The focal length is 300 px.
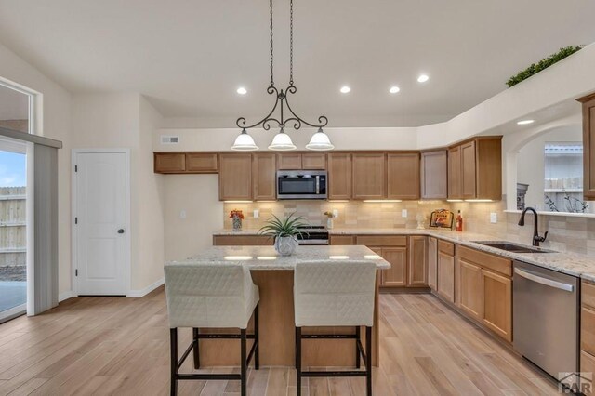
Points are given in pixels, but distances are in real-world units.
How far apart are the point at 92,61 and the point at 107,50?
35 centimetres

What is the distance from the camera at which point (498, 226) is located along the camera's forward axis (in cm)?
379

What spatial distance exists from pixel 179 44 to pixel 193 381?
10.9 ft

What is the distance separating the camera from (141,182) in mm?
4387

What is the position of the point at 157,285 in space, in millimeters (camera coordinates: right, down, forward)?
(-2222, 1395, 4785)

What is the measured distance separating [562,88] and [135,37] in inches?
159

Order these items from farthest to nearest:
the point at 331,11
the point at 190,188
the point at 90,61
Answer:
1. the point at 190,188
2. the point at 90,61
3. the point at 331,11

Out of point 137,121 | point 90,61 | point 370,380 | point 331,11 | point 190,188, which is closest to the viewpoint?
point 370,380

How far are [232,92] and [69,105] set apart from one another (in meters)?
2.34

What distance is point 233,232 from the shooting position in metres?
4.58

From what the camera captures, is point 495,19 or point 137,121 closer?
point 495,19

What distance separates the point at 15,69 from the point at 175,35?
1.97 metres

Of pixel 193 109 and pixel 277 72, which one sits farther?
pixel 193 109

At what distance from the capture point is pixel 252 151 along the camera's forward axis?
15.5ft

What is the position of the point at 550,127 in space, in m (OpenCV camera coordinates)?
(2.58, -0.71, 3.07)

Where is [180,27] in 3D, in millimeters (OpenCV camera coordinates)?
(-1193, -1744, 3080)

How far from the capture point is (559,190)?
4477mm

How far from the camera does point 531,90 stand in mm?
2752

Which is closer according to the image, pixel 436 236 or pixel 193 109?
pixel 436 236

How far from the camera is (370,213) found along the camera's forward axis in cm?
503

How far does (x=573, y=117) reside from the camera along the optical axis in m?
2.78

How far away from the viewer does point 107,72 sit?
12.5 feet

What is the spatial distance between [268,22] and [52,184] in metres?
3.45
